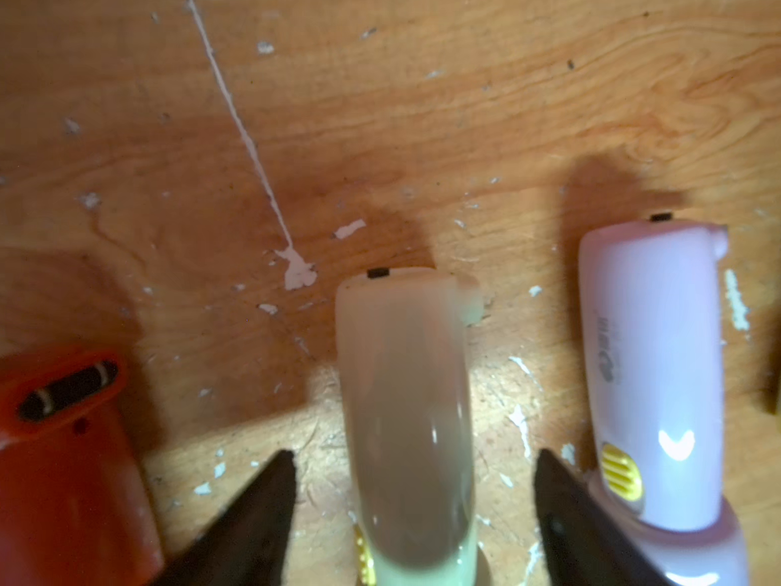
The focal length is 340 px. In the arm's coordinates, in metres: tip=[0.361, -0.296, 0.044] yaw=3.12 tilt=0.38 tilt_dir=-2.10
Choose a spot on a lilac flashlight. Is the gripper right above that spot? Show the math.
Lilac flashlight: at (654, 375)
Where the gripper would land: (412, 465)
Error right in the image ≈ 0.072 m
Error up in the image ≈ 0.023 m
Image right, in the arm's axes = (cos(yaw), sin(yaw)) = (cos(3.12), sin(3.12)) = (-1.000, 0.022)
Image up, in the arm's axes = (-sin(yaw), cos(yaw)) = (-0.022, -1.000)
Move = error right * image right + error up * image up = 0.072 * (-1.000, 0.022) + 0.023 * (-0.022, -1.000) = (-0.073, -0.021) m
Target = tip + move = (0.361, -0.296) + (-0.073, -0.021) = (0.288, -0.317) m
Distance to move = sqrt((-0.073)^2 + (-0.021)^2) = 0.076 m
Lined up (within 0.02 m)? 0.076 >= 0.02, so no
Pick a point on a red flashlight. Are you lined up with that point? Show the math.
Red flashlight: at (29, 454)
Where the gripper would land: (412, 465)
Error right in the image ≈ -0.084 m
Error up in the image ≈ 0.018 m
Image right, in the arm's axes = (cos(yaw), sin(yaw)) = (cos(3.12), sin(3.12)) = (-1.000, 0.022)
Image up, in the arm's axes = (-sin(yaw), cos(yaw)) = (-0.022, -1.000)
Move = error right * image right + error up * image up = -0.084 * (-1.000, 0.022) + 0.018 * (-0.022, -1.000) = (0.084, -0.020) m
Target = tip + move = (0.361, -0.296) + (0.084, -0.020) = (0.445, -0.316) m
Distance to move = sqrt(0.084^2 + (-0.020)^2) = 0.086 m
Lined up (within 0.02 m)? 0.086 >= 0.02, so no
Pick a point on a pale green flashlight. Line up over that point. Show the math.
Pale green flashlight: at (402, 391)
Where the gripper would land: (412, 465)
Error right in the image ≈ -0.005 m
Error up in the image ≈ 0.027 m
Image right, in the arm's axes = (cos(yaw), sin(yaw)) = (cos(3.12), sin(3.12)) = (-1.000, 0.022)
Image up, in the arm's axes = (-sin(yaw), cos(yaw)) = (-0.022, -1.000)
Move = error right * image right + error up * image up = -0.005 * (-1.000, 0.022) + 0.027 * (-0.022, -1.000) = (0.004, -0.027) m
Target = tip + move = (0.361, -0.296) + (0.004, -0.027) = (0.365, -0.323) m
Distance to move = sqrt(0.004^2 + (-0.027)^2) = 0.027 m
Lined up before moving (within 0.02 m)? 0.027 >= 0.02, so no
